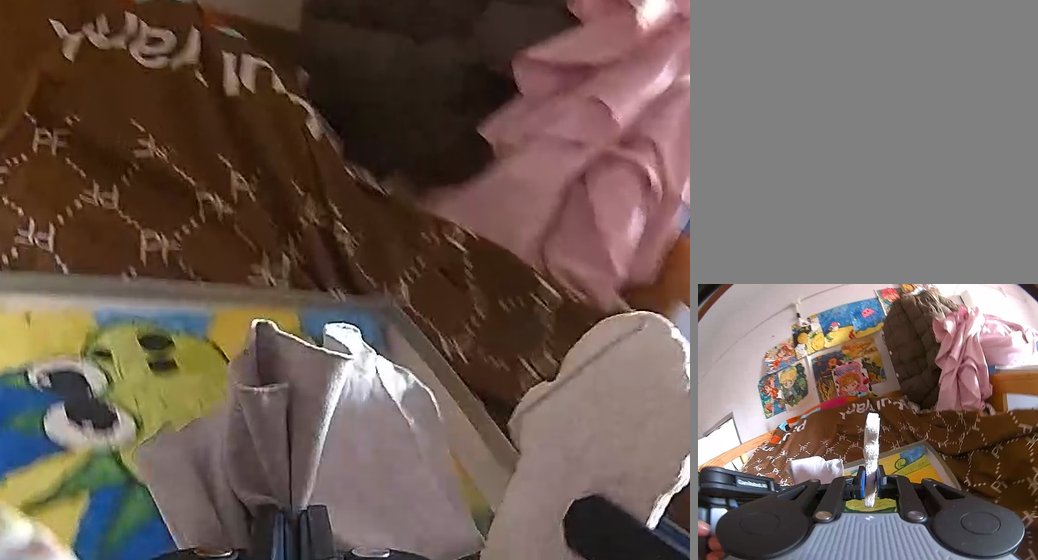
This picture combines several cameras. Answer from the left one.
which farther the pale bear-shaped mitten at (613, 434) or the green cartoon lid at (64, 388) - the green cartoon lid
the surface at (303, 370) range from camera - 15 cm
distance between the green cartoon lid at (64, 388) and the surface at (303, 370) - 30 cm
